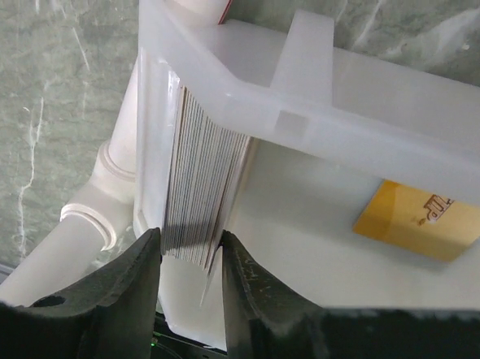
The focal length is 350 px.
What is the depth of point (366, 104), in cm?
9.8
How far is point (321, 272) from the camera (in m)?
0.20
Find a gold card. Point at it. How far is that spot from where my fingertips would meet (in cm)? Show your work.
Where the fingertips would meet: at (192, 238), depth ≈ 14.9 cm
Gold card: at (415, 219), depth ≈ 16.8 cm
Forward = object depth − fingertip depth = 16.8 − 14.9 = 1.9 cm
Right of the fingertips ≈ 10.6 cm
Down from the fingertips ≈ -0.7 cm
Distance = √(forward² + right² + down²) = √(1.9² + 10.6² + (-0.7)²) = 10.8 cm
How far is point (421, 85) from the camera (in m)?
0.12
